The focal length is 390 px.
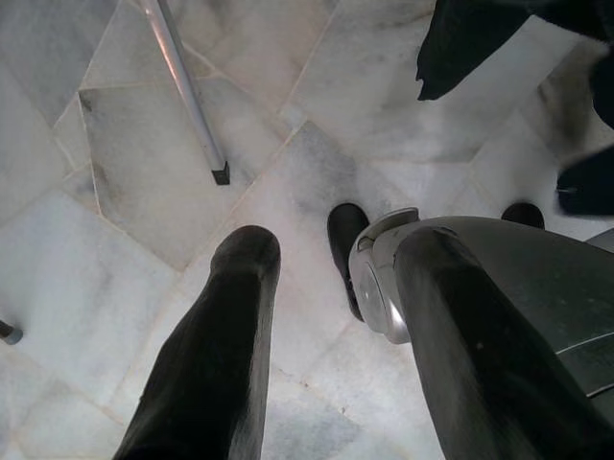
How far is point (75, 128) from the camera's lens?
612 millimetres

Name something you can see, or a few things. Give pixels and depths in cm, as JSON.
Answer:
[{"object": "grey marble floor", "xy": [114, 230], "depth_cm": 62.4}]

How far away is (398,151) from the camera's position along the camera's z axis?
597 mm

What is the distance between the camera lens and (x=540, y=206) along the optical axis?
596 mm

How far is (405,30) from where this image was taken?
58.0 centimetres

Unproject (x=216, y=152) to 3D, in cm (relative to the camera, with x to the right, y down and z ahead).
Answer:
(-13.2, -11.4, 55.8)

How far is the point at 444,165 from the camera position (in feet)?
1.955

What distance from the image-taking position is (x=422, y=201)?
602 mm

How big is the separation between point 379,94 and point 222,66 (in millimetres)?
245

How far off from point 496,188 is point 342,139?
250 mm

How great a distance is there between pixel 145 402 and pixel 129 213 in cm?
62.1

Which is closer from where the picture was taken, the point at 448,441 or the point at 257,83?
the point at 448,441

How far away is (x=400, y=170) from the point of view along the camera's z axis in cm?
59.9

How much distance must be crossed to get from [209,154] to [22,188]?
1.095 ft

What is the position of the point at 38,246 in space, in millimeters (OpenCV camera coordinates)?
(-443, 25, 631)

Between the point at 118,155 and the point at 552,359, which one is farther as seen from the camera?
the point at 118,155

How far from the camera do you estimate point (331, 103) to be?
0.593 metres
